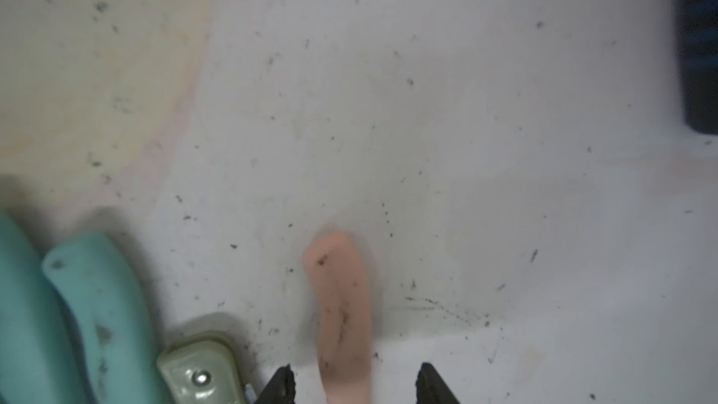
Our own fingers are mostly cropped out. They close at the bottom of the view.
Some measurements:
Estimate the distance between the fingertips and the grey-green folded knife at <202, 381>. 49 mm
